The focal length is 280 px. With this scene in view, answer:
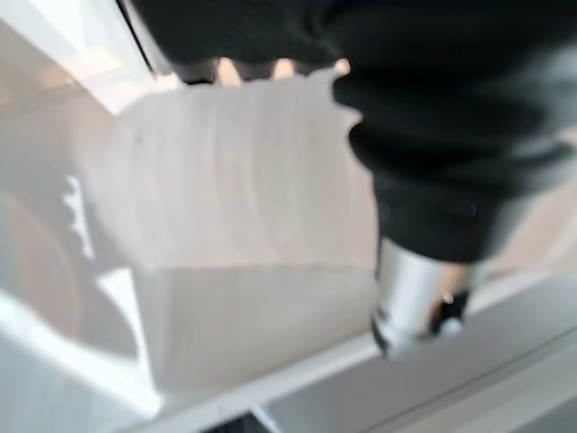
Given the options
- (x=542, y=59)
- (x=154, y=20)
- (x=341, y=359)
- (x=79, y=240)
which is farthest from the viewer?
(x=79, y=240)

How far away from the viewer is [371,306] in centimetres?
13.1

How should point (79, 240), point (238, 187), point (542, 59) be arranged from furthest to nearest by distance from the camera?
point (79, 240), point (238, 187), point (542, 59)

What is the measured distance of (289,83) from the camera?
0.087m

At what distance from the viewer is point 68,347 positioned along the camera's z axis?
0.177 metres

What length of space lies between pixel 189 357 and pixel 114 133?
0.126 meters

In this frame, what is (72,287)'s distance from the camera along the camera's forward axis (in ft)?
0.562

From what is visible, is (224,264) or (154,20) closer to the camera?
(154,20)

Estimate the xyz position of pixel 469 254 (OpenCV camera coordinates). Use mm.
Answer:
(36, 5, 58)

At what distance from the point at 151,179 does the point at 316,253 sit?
58 millimetres

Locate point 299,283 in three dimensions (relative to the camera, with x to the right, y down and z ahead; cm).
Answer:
(0.3, 2.8, 15.1)

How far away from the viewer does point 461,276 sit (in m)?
0.064

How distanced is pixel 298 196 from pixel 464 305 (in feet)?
0.179

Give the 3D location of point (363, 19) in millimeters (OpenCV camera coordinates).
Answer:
(11, -35, 47)

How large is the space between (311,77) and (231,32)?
0.103 feet

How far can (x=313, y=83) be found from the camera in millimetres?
86

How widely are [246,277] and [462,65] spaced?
0.136 meters

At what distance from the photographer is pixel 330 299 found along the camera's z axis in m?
0.147

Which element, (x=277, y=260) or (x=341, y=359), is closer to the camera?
(x=277, y=260)

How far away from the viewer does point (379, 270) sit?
0.074 meters

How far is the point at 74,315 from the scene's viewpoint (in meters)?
0.177

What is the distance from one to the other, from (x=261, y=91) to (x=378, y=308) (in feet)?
0.248

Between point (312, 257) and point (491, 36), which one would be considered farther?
point (312, 257)
